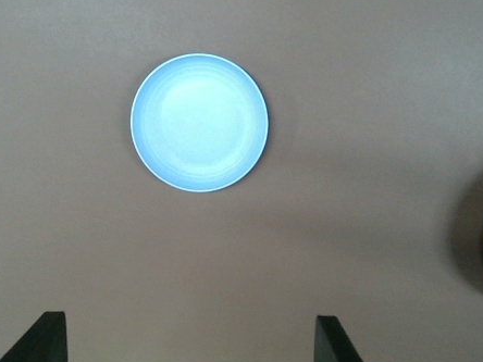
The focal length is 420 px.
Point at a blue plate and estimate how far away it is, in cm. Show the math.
Pixel: (198, 121)
Edge pixels: (150, 73), (248, 171)
Apparent size = √((248 − 150)² + (171 − 73)²) = 139 px
Real size ≈ 20.2 cm
Depth = focal length × real size ÷ apparent size = 420 × 20.2 ÷ 139 = 61.0 cm
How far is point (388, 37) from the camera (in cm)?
59.6
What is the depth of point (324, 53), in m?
0.605
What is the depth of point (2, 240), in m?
0.698
